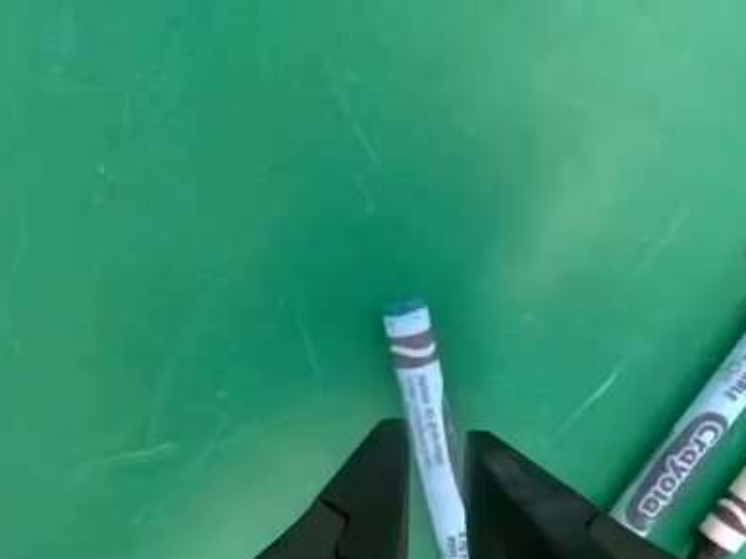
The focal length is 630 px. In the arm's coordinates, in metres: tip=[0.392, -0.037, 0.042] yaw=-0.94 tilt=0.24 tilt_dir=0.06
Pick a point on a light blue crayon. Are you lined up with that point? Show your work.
Light blue crayon: pixel (423, 417)
Spot straight below the gripper: (438, 439)
Offset right in the picture ~ -0.003 m
Offset up in the picture ~ 0.004 m
Picture right, in the arm's axes = (cos(yaw), sin(yaw)) = (cos(-0.94), sin(-0.94)) = (0.590, -0.808)
Picture up, in the arm's axes = (-sin(yaw), cos(yaw)) = (0.808, 0.590)
Move = offset right * picture right + offset up * picture up = -0.003 * (0.590, -0.808) + 0.004 * (0.808, 0.590) = (0.001, 0.005) m
Goal = tip + move = (0.392, -0.037) + (0.001, 0.005) = (0.393, -0.032) m
Distance to move = sqrt(0.001**2 + 0.005**2) = 0.005 m
Lined up (within 0.02 m)? 0.005 < 0.02, so yes
